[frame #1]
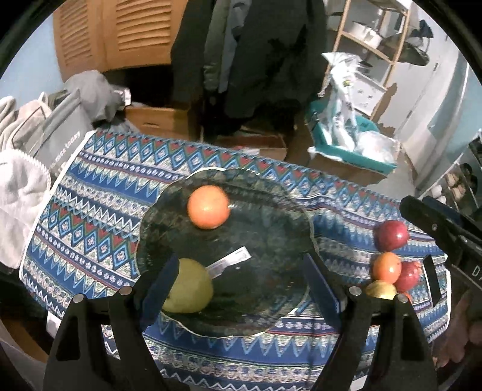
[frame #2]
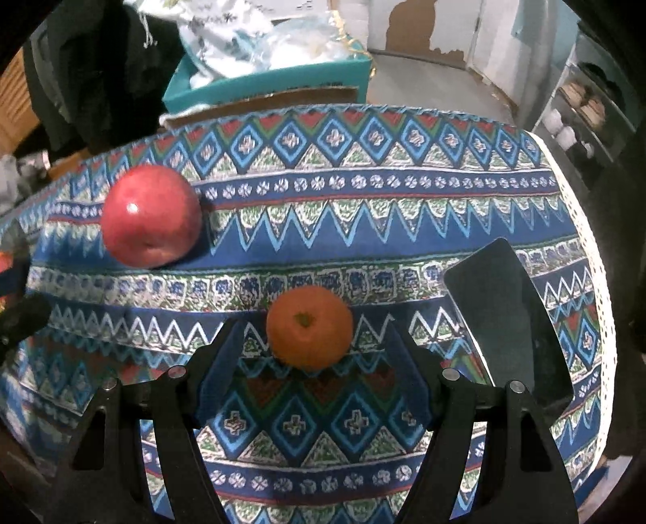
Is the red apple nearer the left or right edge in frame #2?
left
